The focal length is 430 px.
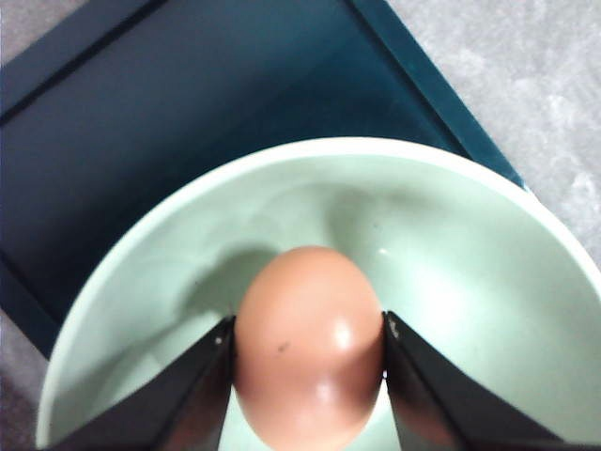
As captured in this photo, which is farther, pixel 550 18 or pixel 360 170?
pixel 550 18

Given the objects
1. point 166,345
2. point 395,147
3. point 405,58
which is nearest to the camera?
point 395,147

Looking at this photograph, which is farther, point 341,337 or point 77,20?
point 77,20

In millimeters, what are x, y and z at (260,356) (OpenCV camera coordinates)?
(-13, 33, 108)

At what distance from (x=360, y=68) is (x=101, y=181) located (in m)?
0.097

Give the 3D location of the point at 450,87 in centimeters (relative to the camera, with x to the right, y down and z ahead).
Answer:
(4.9, -4.8, 15.1)

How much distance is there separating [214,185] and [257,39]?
0.081 metres

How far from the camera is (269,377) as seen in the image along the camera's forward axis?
0.107 metres

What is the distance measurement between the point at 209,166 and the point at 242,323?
6.0 centimetres

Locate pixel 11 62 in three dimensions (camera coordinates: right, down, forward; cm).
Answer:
(-9.7, -5.2, 13.7)

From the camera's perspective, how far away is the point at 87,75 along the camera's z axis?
0.469 feet

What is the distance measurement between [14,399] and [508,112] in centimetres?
20.1

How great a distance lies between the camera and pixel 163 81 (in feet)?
0.478

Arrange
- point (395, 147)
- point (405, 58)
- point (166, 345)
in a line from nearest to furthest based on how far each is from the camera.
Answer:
point (395, 147)
point (166, 345)
point (405, 58)

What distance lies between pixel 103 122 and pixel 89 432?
10.5 centimetres

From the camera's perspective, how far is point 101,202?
0.144 metres

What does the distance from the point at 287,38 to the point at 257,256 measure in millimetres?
76

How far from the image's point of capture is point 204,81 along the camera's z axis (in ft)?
0.482

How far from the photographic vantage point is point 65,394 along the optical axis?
3.65 inches

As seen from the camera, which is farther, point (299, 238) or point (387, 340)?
point (299, 238)

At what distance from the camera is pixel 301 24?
0.149m

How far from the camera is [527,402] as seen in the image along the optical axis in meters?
0.119

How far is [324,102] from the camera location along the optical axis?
0.494 ft
